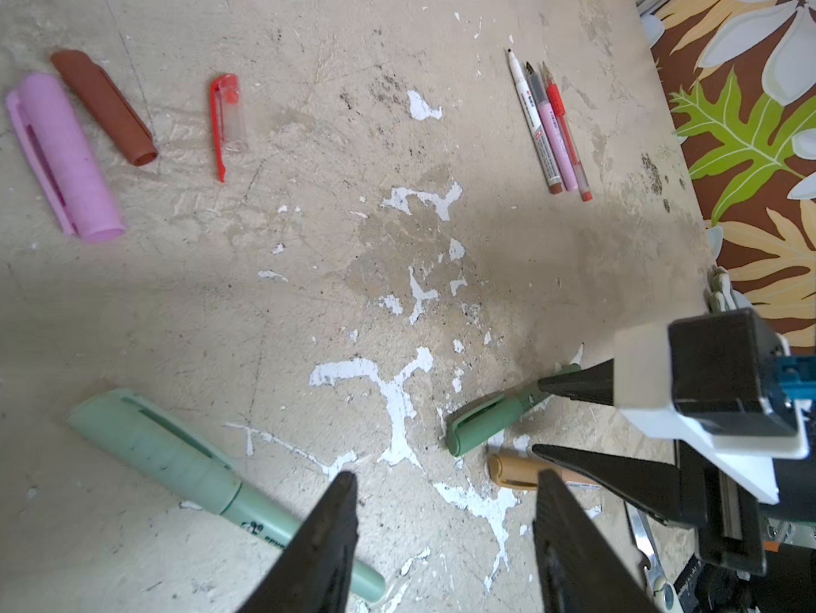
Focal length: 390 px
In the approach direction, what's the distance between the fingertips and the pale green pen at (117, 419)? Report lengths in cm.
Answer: Approx. 3.2 cm.
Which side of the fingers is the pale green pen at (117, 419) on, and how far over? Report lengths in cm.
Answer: 11.0 cm to the left, more or less.
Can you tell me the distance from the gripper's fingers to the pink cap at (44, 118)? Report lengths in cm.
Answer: It's 17.9 cm.
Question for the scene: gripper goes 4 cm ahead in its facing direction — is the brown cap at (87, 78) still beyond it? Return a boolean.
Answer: True
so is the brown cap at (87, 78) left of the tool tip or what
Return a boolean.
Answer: True
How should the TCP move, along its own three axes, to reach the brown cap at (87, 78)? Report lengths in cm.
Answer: It's 13.6 cm to the left, 8.4 cm up and 10.0 cm forward.
